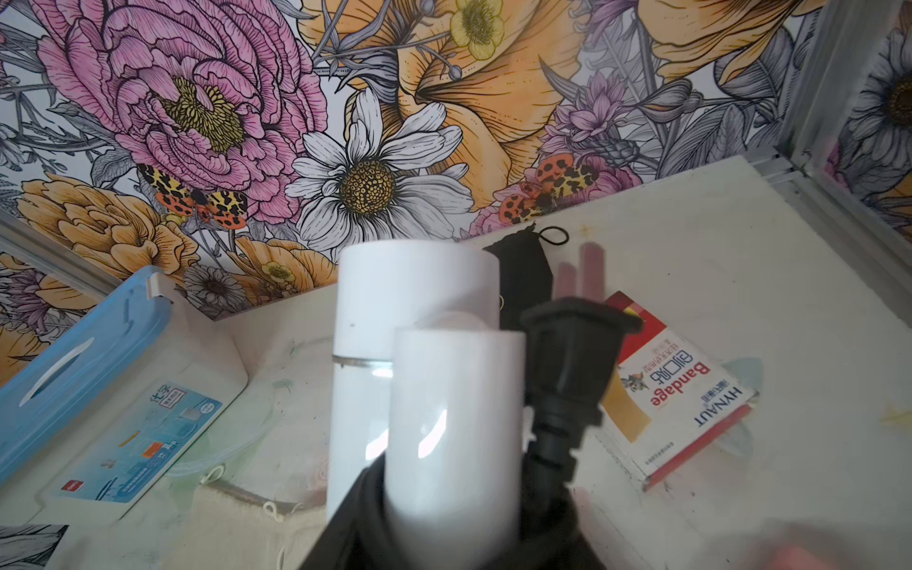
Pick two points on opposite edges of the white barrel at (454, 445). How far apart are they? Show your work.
True size ≈ 3.0 cm
Edge pixels: (389, 444), (521, 448)
Size in the image = √((521 - 389)² + (448 - 444)²) = 132 px
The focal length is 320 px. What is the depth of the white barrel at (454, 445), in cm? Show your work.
Distance from the camera = focal length × true size / size in the image = 320 × 3.0 / 132 = 7.3 cm
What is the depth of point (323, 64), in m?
0.392
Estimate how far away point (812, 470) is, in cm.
23.6
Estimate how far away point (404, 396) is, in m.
0.072
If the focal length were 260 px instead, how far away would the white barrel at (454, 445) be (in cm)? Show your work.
Distance from the camera = focal length × true size / size in the image = 260 × 3.0 / 132 = 5.9 cm
